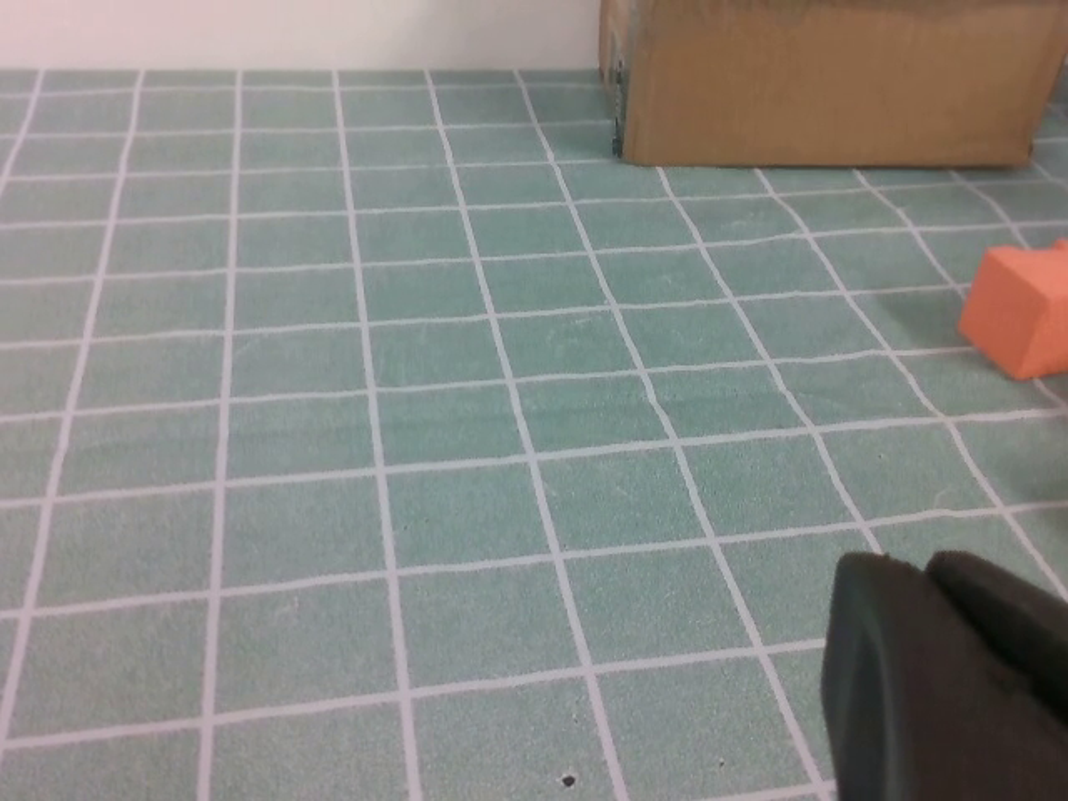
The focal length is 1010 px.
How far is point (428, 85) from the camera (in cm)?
53.1
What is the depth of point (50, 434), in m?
0.325
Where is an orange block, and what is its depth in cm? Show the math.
Location: (1022, 307)
Opposite edges: (1013, 247), (1013, 377)
Span in the image = 377 - 247 = 130 px
Physical span: about 4.7 cm
Depth = focal length * physical span / span in the image = 1010 * 4.7 / 130 = 36.5 cm
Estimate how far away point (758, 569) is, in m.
0.300
